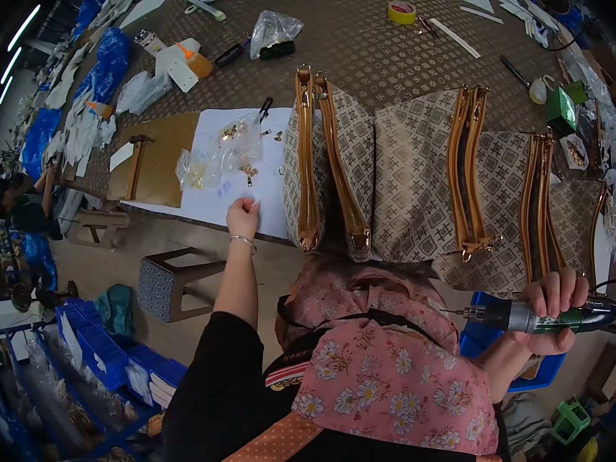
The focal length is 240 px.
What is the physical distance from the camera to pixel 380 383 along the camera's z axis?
0.535 ft

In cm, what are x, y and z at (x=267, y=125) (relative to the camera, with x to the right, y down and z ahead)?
(-10.7, -28.1, 58.2)

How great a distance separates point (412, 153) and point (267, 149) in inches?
13.70

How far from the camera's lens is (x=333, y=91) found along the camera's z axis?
1.163 feet

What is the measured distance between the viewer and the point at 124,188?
2.156 feet

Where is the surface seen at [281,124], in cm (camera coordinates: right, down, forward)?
(-6.9, -28.1, 57.8)

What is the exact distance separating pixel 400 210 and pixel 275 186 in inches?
11.83

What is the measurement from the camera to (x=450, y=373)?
172 mm

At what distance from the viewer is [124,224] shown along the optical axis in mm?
1584

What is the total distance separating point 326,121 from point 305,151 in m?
0.065

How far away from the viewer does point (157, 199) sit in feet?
2.107

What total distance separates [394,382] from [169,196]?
71.9 centimetres

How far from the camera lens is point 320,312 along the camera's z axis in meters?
0.379

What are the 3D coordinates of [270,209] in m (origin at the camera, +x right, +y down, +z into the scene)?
(-0.091, -0.052, 0.573)

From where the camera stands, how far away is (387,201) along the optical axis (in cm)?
43.3

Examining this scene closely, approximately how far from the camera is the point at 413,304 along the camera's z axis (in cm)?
33.5
